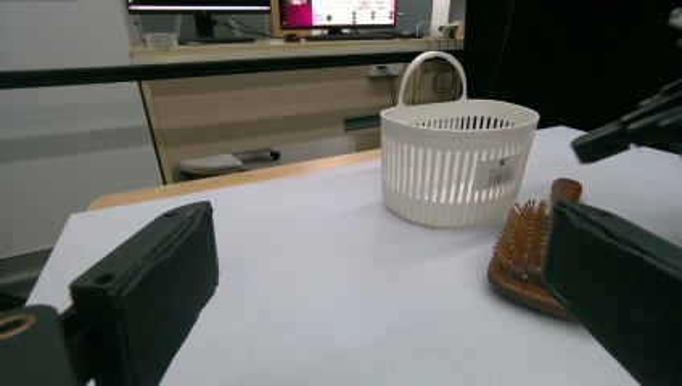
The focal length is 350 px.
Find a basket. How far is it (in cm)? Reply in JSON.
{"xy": [457, 161], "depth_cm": 30.5}
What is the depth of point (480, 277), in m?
0.275
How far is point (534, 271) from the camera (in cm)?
23.6
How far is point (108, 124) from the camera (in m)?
1.220
